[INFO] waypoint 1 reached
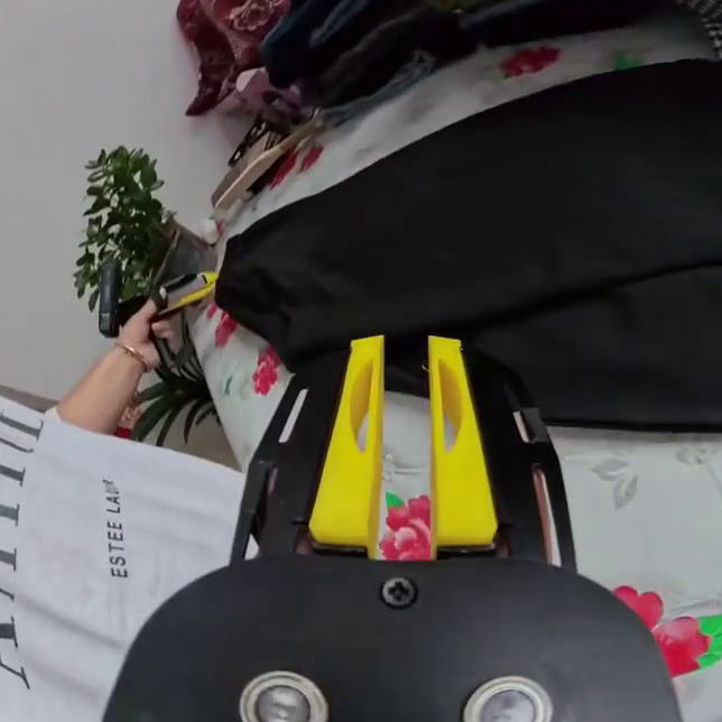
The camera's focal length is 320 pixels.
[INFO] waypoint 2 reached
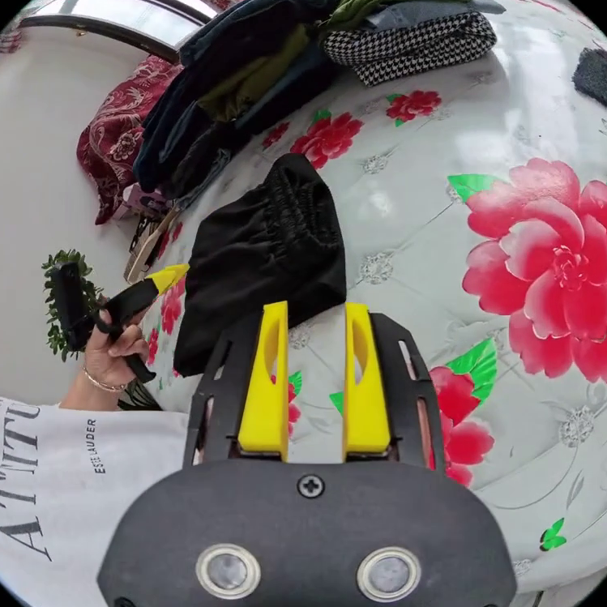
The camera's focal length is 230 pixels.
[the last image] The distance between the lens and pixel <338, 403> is 206 mm.
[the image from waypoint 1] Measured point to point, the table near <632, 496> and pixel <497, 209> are 230 mm apart.
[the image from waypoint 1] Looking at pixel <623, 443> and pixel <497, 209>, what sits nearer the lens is pixel <623, 443>.
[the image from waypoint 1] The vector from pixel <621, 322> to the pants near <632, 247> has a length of 54 mm.
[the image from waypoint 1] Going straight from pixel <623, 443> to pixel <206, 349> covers 769 mm.
